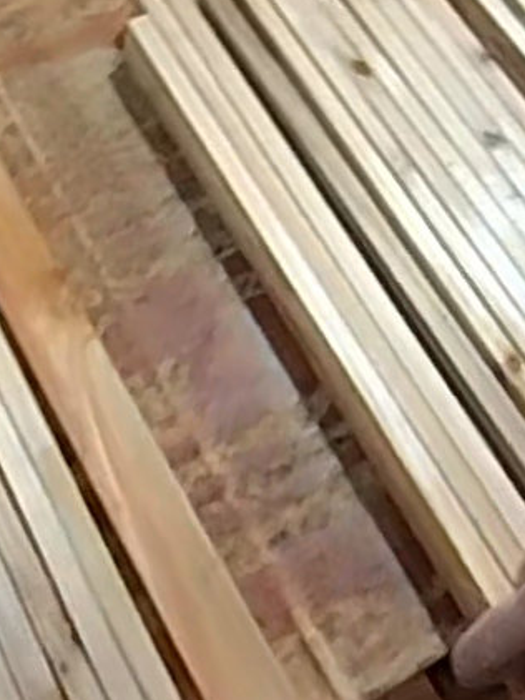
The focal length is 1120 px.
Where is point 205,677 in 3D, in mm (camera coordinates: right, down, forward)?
(-28, 156, 569)

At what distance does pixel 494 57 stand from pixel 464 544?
1.025 ft

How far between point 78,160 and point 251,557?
0.868 ft

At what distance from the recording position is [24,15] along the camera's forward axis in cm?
73.1

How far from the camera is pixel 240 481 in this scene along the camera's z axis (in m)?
0.623

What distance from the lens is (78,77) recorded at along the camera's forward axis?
0.717m

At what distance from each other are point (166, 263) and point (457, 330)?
174 mm

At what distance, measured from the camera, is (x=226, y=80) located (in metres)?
0.678

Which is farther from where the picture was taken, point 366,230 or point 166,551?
point 366,230

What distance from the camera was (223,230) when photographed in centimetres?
68.3

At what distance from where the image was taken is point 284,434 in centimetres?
63.8

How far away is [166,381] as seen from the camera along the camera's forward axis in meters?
0.641

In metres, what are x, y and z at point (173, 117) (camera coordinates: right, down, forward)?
(-0.055, -0.143, 0.677)

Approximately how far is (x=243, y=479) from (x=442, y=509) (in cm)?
10.8

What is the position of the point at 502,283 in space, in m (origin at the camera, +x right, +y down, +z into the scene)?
(0.137, -0.039, 0.646)

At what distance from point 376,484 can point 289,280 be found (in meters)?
0.121

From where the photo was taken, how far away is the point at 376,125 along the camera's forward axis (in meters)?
0.677

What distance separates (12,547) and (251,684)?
0.134 meters

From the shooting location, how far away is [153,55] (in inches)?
27.00
